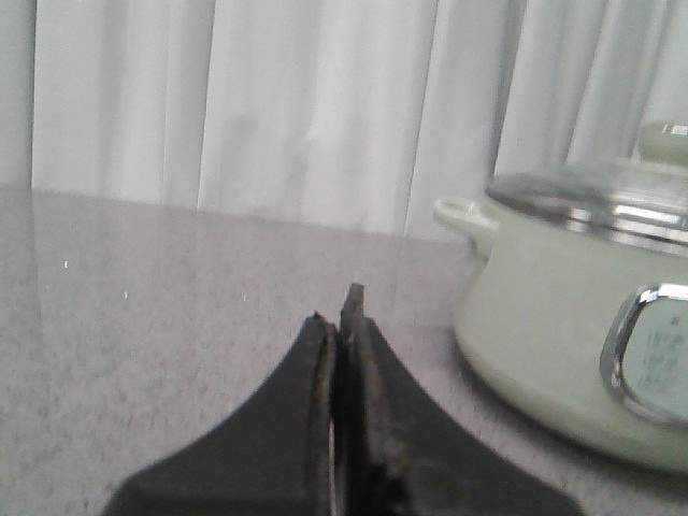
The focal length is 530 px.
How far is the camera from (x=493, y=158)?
765 mm

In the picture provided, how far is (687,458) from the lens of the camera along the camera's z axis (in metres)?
0.293

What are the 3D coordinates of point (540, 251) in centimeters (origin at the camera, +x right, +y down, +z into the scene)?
(11.8, 1.0, 32.0)

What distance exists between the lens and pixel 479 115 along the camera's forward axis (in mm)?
747

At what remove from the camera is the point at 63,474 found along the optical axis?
25.8cm

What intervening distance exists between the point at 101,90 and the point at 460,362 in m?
0.622

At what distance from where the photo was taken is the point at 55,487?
0.818ft

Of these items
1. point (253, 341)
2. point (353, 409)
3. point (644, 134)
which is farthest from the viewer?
point (253, 341)

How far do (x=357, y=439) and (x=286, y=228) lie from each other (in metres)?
0.690

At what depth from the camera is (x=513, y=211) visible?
34.2 centimetres

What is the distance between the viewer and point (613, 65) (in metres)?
0.721

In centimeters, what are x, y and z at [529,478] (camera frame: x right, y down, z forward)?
(2.2, 2.9, 6.3)

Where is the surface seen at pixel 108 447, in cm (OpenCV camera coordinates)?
(-12.5, 11.3, 28.0)

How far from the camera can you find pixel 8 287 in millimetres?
460

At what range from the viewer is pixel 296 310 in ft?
1.584

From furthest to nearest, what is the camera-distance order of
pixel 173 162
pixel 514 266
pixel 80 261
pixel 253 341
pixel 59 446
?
pixel 173 162 > pixel 80 261 > pixel 253 341 > pixel 514 266 > pixel 59 446

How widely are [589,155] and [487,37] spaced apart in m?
0.224

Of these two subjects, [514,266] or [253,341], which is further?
[253,341]

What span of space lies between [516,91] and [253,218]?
41.7cm

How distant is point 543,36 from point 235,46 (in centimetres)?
41.3

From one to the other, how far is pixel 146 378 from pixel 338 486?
0.936 ft

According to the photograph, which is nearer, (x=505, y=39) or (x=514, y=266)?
(x=514, y=266)

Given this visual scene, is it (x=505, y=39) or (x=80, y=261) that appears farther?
(x=505, y=39)
